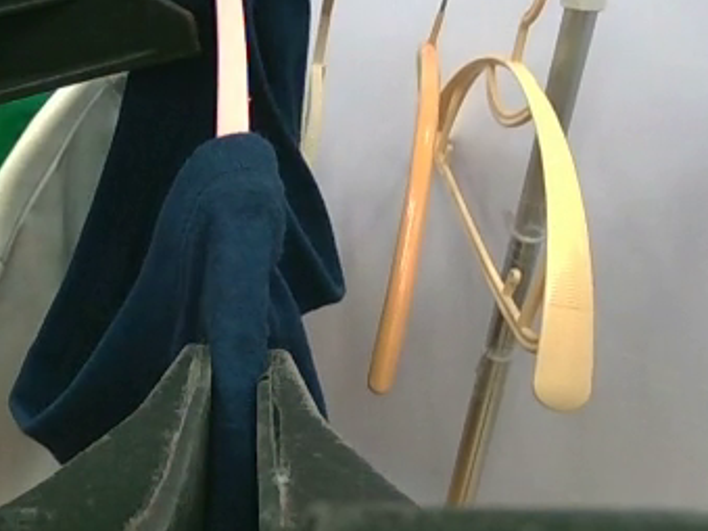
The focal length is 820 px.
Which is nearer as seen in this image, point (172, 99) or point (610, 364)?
point (172, 99)

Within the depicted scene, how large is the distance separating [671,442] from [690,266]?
15.3 centimetres

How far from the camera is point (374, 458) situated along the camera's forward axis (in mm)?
872

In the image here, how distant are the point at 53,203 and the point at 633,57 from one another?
1.554ft

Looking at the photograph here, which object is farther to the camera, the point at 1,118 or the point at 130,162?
the point at 1,118

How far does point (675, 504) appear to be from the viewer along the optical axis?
2.353 feet

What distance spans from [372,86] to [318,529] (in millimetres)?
759

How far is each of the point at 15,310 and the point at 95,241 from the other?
0.145m

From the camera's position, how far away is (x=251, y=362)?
0.129 metres

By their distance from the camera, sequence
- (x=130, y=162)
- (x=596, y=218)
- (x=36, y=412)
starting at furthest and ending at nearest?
(x=596, y=218), (x=130, y=162), (x=36, y=412)

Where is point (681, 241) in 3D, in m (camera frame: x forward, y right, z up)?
(0.665, 0.256, 0.019)

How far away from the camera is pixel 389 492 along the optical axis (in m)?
0.086

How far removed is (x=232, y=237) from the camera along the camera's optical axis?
14.5 centimetres

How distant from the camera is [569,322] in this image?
368 millimetres

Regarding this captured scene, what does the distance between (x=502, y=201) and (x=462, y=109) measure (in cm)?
8.9

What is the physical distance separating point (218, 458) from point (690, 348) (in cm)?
63.7

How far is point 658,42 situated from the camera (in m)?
0.639

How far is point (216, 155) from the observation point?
0.158m

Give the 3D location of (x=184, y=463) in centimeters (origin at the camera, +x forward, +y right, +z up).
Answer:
(9.0, -1.9, -2.2)

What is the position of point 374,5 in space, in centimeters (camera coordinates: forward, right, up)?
(75.1, 1.8, 23.9)

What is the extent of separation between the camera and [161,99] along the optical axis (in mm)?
253

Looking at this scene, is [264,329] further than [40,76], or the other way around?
[40,76]

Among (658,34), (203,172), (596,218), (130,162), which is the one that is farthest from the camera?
(596,218)
